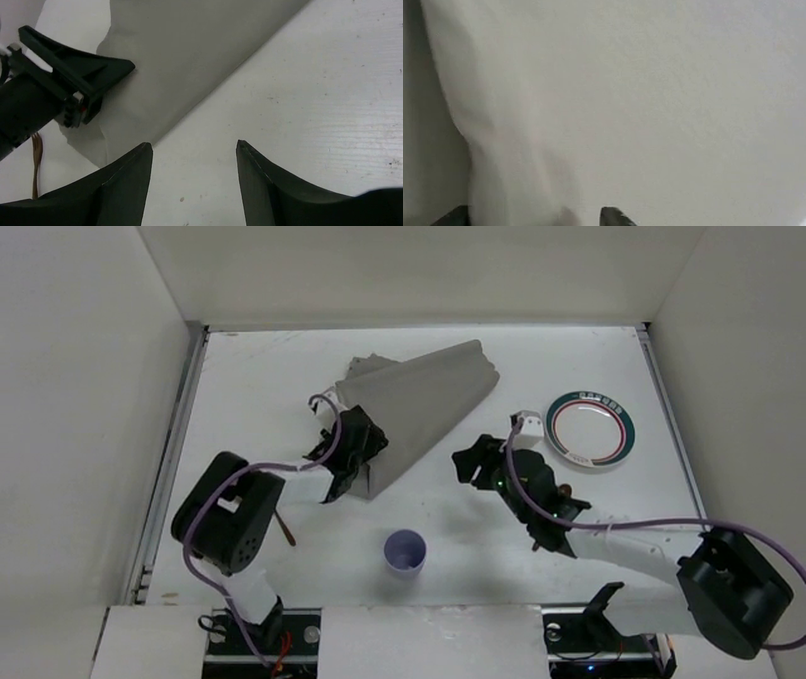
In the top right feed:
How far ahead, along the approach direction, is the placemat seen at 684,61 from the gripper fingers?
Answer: 0.091 m.
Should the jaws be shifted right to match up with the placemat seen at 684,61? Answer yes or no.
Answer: Yes.
